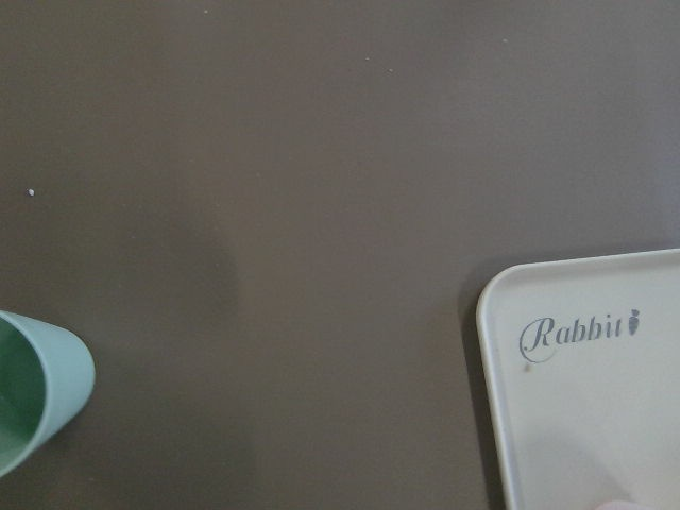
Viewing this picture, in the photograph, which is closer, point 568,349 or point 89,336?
point 89,336

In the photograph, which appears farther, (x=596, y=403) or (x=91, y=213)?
(x=596, y=403)

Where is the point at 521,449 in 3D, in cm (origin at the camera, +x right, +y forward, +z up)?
(11.3, 30.8, -12.0)

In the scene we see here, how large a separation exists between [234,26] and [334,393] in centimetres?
24.5

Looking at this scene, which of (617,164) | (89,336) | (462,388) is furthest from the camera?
(617,164)

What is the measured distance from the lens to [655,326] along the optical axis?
330 mm

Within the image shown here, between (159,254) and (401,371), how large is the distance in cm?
16.4

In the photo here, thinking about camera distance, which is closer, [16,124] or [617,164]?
[16,124]

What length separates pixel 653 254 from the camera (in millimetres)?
332

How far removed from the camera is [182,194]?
30.5 cm

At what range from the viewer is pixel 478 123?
0.335m

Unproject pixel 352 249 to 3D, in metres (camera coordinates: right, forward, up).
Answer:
(0.007, 0.313, 0.006)

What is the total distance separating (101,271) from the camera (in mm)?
293

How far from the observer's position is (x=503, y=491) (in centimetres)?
30.4

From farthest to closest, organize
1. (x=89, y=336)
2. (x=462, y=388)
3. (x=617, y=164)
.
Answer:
1. (x=617, y=164)
2. (x=462, y=388)
3. (x=89, y=336)

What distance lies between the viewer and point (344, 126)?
0.324m

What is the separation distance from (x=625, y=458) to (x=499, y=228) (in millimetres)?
167

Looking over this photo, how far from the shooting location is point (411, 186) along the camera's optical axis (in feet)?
1.062

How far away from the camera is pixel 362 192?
0.319 m

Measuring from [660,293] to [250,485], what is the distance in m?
0.293

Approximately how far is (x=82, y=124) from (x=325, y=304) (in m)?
0.186

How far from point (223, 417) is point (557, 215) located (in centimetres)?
25.1

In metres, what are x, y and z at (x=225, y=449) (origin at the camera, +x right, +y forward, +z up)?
(-0.067, 0.288, -0.112)
